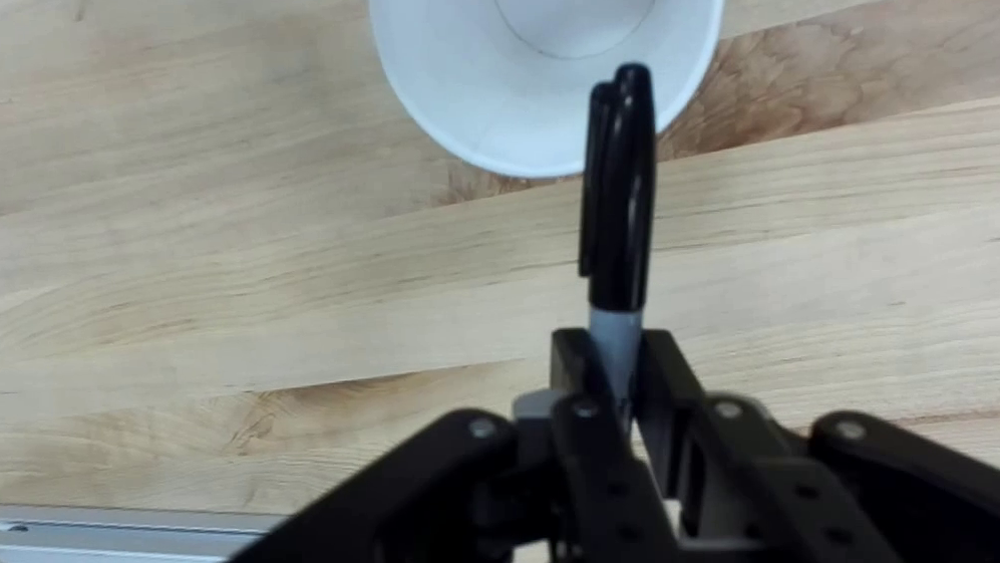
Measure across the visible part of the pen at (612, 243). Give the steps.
Actual size: about 1.5 cm
Endpoints: (580, 242), (650, 246)
Apparent size = sqrt((650 - 580)^2 + (246 - 242)^2) = 70 px
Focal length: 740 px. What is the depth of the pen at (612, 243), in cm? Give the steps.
Distance from the camera = focal length * actual size / apparent size = 740 * 1.5 / 70 = 15.9 cm
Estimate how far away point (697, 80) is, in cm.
17.9
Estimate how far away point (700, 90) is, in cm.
28.5
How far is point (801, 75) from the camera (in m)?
0.276
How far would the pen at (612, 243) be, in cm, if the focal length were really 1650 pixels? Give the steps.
Distance from the camera = focal length * actual size / apparent size = 1650 * 1.5 / 70 = 35.4 cm
